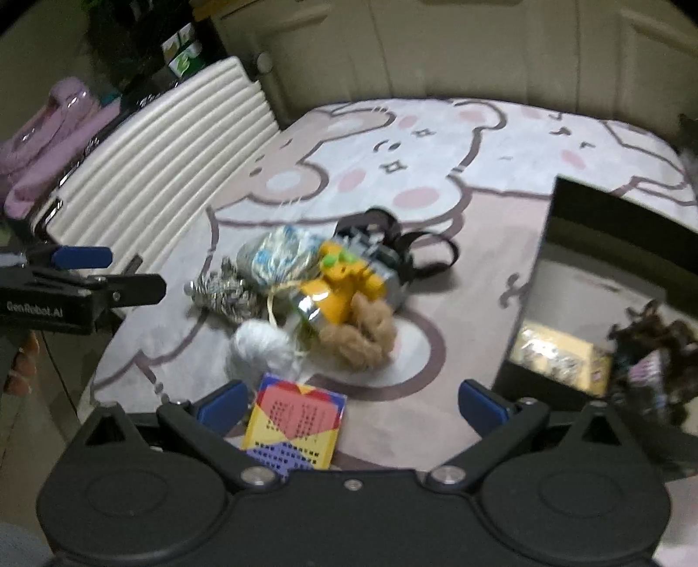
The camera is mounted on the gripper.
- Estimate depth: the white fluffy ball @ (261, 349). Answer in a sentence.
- Looking through the camera, the white fluffy ball @ (261, 349) is about 21.0 centimetres away.
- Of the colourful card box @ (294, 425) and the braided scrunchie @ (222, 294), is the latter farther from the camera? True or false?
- True
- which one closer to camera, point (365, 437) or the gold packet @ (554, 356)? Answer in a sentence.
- Comparing how far point (365, 437) and the gold packet @ (554, 356) are from the camera, the nearer is the gold packet @ (554, 356).
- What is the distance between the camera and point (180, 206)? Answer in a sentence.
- In this image, the depth of point (180, 206) is roughly 46.2 centimetres.
